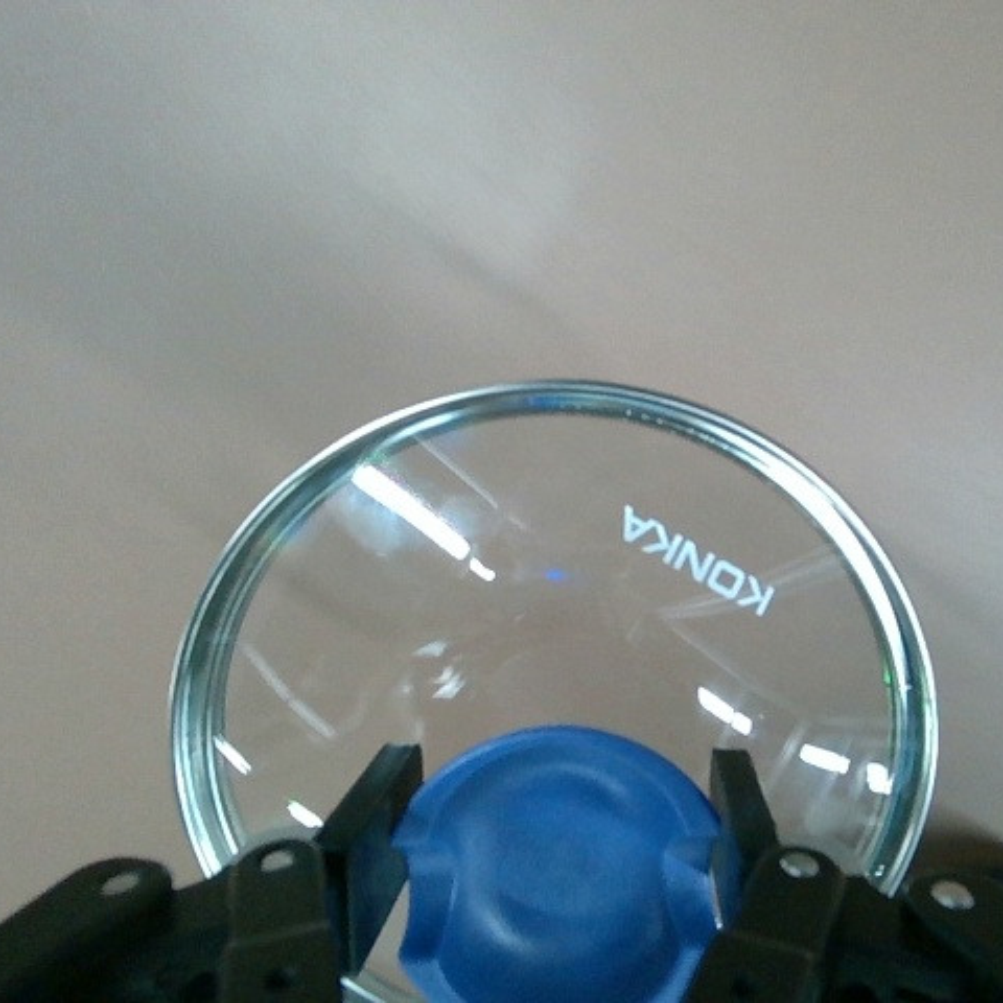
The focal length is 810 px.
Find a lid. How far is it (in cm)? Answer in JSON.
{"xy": [581, 600], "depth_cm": 28.4}
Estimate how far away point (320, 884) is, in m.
0.107
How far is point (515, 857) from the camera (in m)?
0.142
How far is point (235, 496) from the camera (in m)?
0.390
